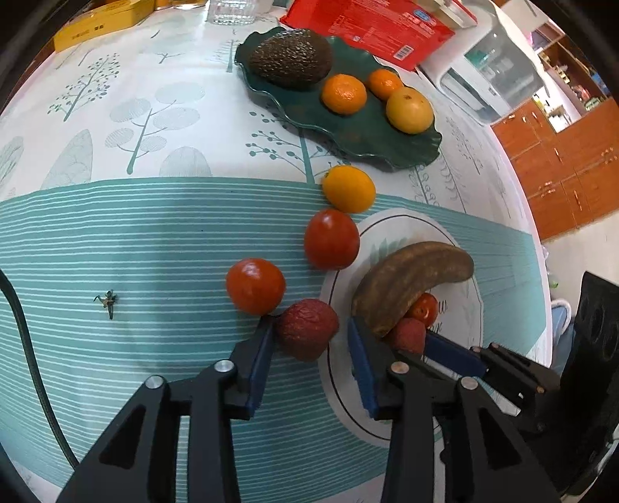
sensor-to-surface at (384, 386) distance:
2.8 inches
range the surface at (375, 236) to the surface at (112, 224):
7.1 inches
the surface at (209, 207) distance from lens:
5.2 inches
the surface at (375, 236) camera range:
6.8 inches
